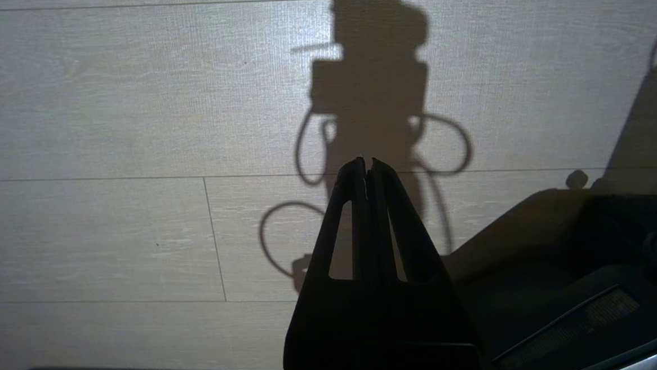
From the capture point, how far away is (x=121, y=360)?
59.9cm

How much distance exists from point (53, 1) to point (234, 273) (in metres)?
0.384

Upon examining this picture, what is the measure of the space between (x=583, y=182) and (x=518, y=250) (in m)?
0.119

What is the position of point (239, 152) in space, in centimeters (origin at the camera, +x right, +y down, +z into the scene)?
(-10.9, -4.1, 45.1)

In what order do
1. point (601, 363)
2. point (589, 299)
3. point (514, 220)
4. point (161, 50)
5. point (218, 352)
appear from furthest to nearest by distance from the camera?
point (218, 352)
point (514, 220)
point (161, 50)
point (589, 299)
point (601, 363)

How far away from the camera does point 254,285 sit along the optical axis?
528 millimetres

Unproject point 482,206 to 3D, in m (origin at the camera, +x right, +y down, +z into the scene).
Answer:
(0.200, 0.028, 0.469)

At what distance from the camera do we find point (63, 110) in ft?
1.445

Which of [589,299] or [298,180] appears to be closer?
[589,299]

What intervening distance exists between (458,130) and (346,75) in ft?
0.490

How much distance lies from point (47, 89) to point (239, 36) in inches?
9.56

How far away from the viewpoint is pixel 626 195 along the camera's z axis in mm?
455

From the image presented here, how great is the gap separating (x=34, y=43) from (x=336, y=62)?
34.2 centimetres

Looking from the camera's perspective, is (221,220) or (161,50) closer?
(161,50)

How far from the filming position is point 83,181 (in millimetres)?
476

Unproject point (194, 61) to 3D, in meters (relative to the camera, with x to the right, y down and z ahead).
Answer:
(-0.152, -0.140, 0.413)

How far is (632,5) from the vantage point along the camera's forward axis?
0.375 metres

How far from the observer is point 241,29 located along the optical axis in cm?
39.8

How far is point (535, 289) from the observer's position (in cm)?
41.9

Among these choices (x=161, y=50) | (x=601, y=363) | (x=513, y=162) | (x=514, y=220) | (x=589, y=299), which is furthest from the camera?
(x=514, y=220)

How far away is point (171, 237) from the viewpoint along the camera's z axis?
1.647 feet

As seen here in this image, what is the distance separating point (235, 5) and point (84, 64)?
0.623 ft

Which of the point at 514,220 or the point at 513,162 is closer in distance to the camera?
the point at 513,162
